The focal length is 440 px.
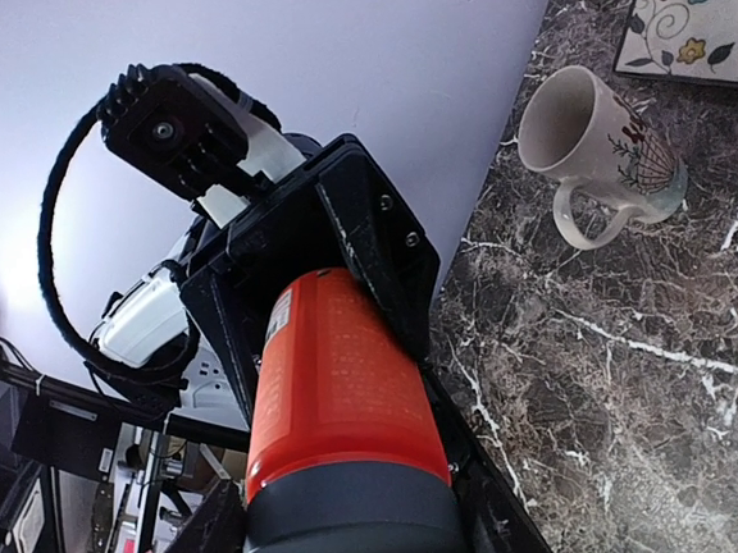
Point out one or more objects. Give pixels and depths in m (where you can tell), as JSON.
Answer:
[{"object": "grey cap", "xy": [352, 536], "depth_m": 0.070}, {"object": "white mug", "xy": [597, 151], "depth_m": 0.271}, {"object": "floral tile", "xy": [704, 31]}]

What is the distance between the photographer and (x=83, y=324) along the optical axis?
0.627 m

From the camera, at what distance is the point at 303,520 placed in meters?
0.072

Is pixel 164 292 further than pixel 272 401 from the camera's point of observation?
Yes

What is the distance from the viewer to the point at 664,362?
29.3 centimetres

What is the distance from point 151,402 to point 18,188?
16.73 inches

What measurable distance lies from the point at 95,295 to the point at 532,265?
0.649 m

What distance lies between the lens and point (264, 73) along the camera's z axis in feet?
1.904

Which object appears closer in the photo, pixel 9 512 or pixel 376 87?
pixel 376 87

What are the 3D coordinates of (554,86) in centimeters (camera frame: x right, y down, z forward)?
(15.2, -15.5, 31.5)

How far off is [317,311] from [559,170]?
232 millimetres

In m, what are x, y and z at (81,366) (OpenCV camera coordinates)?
(-0.503, 0.158, 0.644)

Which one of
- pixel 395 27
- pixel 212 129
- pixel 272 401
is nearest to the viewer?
pixel 272 401

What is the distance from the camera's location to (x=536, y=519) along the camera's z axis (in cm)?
35.8

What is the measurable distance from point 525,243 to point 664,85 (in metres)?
0.252

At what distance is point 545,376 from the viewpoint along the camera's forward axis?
0.420 m

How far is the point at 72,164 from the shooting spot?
0.547 metres

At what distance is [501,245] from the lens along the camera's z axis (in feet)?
1.853
